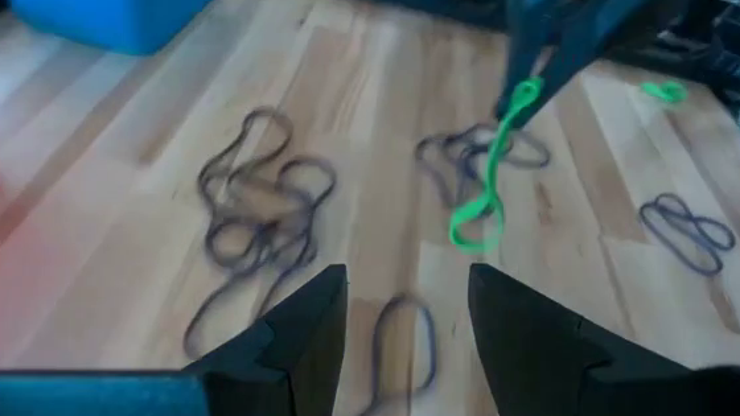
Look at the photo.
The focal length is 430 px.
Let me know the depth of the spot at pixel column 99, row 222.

The distance from the camera to the spot at pixel column 99, row 222 is 24.1 cm.

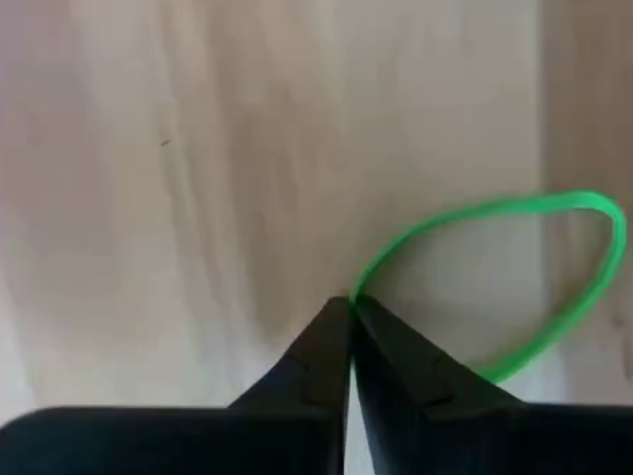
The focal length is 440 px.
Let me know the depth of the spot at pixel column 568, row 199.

The distance from the camera to the spot at pixel column 568, row 199 is 10.1 cm.

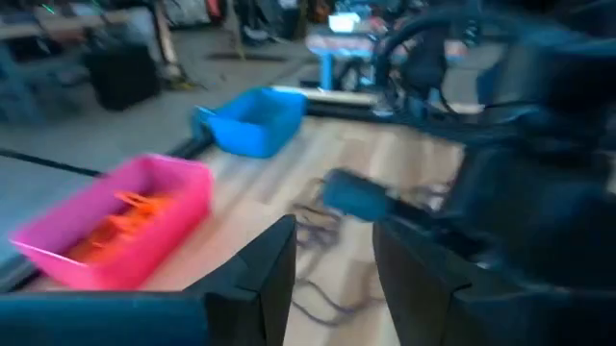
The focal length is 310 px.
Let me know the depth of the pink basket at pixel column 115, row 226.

The distance from the camera to the pink basket at pixel column 115, row 226 is 38.4 cm.

